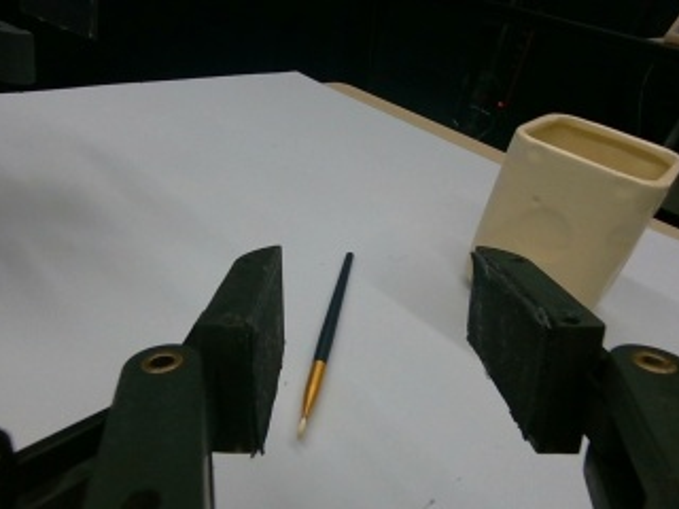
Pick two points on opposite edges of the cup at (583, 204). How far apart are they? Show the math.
True size: about 7.9 cm
Endpoints: (506, 161), (640, 235)
Apparent size = sqrt((640 - 506)^2 + (235 - 161)^2) = 153 px
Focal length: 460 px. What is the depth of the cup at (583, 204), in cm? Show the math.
Depth = focal length * true size / apparent size = 460 * 7.9 / 153 = 23.8 cm
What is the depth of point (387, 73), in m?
1.703
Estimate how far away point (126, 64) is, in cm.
100.3
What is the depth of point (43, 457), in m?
0.059
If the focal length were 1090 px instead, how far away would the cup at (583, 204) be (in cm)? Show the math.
Depth = focal length * true size / apparent size = 1090 * 7.9 / 153 = 56.3 cm
